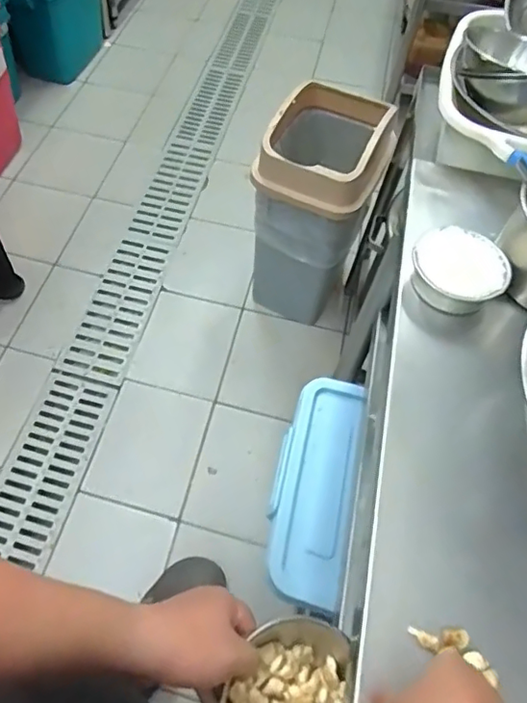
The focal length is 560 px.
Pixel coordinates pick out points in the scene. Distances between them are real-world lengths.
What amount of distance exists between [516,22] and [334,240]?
62.0 cm

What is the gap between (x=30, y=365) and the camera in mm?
1743

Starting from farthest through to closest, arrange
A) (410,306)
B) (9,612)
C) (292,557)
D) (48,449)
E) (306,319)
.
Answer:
(306,319)
(48,449)
(292,557)
(410,306)
(9,612)

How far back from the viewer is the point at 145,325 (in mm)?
1851

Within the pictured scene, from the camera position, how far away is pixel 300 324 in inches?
72.60

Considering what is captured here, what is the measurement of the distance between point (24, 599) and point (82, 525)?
116.7cm

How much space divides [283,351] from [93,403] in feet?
1.938

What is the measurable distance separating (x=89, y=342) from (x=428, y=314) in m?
1.305

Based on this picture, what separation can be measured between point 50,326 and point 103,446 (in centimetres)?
46.3

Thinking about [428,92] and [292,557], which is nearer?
[292,557]

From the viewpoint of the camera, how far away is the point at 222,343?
180.7cm

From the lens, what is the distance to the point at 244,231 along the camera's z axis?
6.687 feet

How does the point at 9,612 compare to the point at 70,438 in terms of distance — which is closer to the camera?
the point at 9,612

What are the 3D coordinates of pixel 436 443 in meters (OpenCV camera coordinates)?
(0.226, 0.115, 0.791)

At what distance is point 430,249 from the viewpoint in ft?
2.390

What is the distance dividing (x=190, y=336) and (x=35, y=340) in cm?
50.3

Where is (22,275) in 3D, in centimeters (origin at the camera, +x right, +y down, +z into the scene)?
(-84.3, -26.4, 189.8)

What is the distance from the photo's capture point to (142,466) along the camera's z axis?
5.277 ft

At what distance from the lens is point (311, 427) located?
3.766 ft

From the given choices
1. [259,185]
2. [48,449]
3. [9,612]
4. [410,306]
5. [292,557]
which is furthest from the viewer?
[48,449]

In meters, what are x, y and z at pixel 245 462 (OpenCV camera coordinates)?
(-0.052, 0.292, 1.604)

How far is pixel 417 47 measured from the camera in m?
2.193

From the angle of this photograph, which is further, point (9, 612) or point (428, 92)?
point (428, 92)
